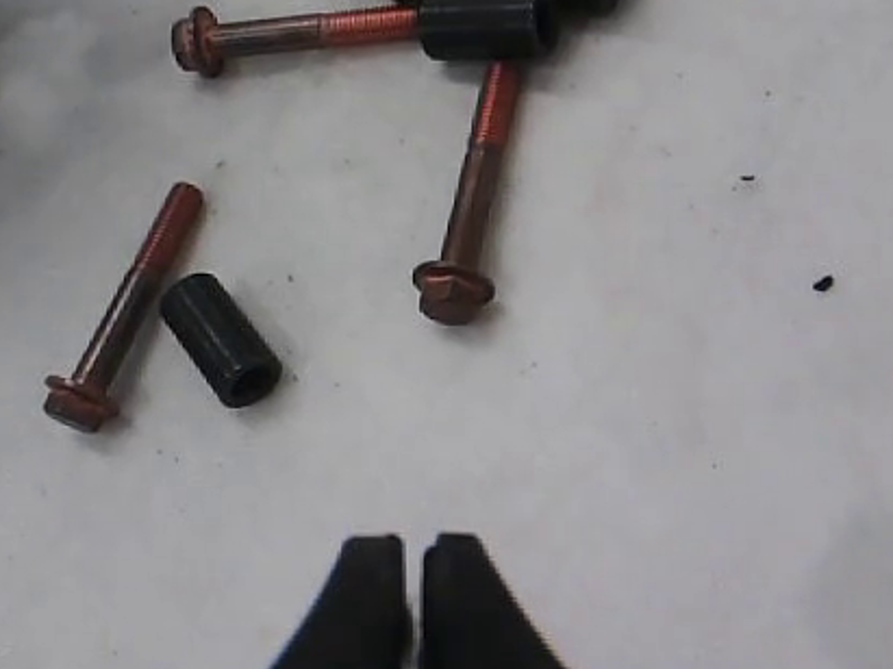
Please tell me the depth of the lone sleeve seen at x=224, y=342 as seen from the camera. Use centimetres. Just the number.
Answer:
26.1
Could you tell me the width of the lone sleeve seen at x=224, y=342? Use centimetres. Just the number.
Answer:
1.7
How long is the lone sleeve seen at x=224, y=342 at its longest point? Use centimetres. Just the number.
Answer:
3.7
